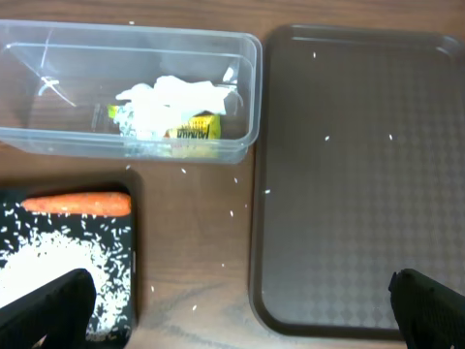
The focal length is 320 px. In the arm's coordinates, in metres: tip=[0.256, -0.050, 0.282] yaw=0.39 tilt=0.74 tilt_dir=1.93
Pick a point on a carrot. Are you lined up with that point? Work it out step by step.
Carrot: pixel (102, 204)
Going straight down, the gripper lands at: (235, 270)
Offset right in the picture ≈ -0.157 m
Offset up in the picture ≈ 0.071 m
Picture right, in the arm's axes = (cos(yaw), sin(yaw)) = (cos(0.39), sin(0.39)) = (0.925, 0.380)
Picture up, in the arm's axes = (-sin(yaw), cos(yaw)) = (-0.380, 0.925)
Move = offset right × picture right + offset up × picture up = -0.157 × (0.925, 0.380) + 0.071 × (-0.380, 0.925) = (-0.172, 0.006) m
Target = tip + move = (0.256, -0.050) + (-0.172, 0.006) = (0.084, -0.044) m
Distance to move = √((-0.172)² + 0.006²) = 0.172 m
Lined up (within 0.02 m)? 0.172 ≥ 0.02, so no
